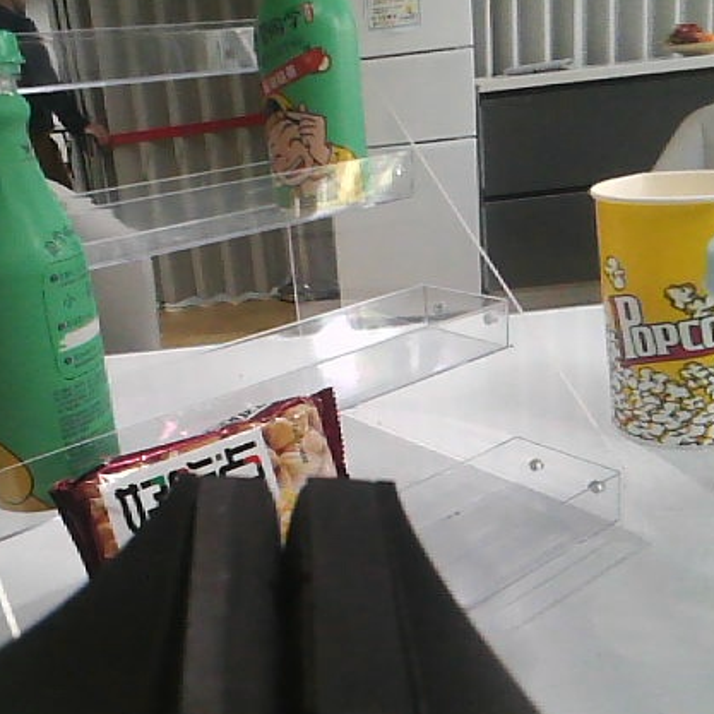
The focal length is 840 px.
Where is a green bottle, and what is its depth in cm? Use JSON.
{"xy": [9, 267], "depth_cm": 34.7}
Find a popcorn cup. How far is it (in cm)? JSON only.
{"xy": [680, 345], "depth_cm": 55.3}
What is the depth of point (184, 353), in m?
0.91
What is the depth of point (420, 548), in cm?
9.6
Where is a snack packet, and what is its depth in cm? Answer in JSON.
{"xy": [283, 442], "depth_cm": 38.8}
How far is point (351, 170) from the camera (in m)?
0.53
